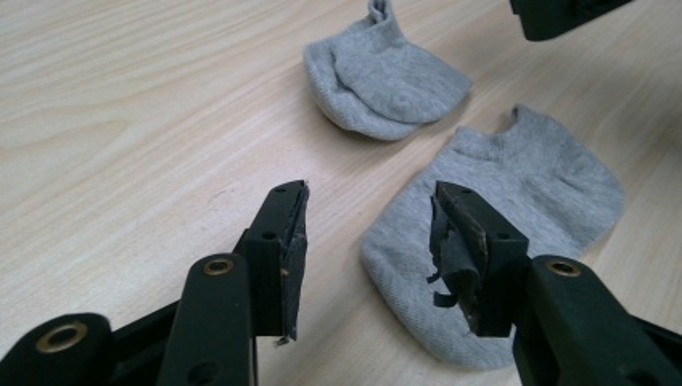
(1) How far does the camera sit from the surface at (2, 179)? Reply in plain English.
Solution: Approximately 14.0cm.
(2) How far does the camera sit from the surface at (628, 322)? Reply in plain English.
Solution: Approximately 5.5cm.
(3) How far does the camera sit from the surface at (595, 37)? Reply in plain English.
Solution: Approximately 26.6cm.
(4) How far does the camera sit from the surface at (655, 266)? Reply in plain English.
Solution: Approximately 16.5cm.
(5) How far does the camera sit from the surface at (591, 160)? Reply in plain English.
Solution: Approximately 18.5cm.
(6) How far does the camera sit from the surface at (491, 222)? Reply in plain English.
Solution: Approximately 7.9cm.
(7) What distance separates the surface at (269, 68) from the camera? Reply in plain English.
Solution: Roughly 19.6cm.
(8) The surface at (628, 322) from the surface at (655, 266), distance? Reply in plain English.
Solution: Looks like 15.3cm.
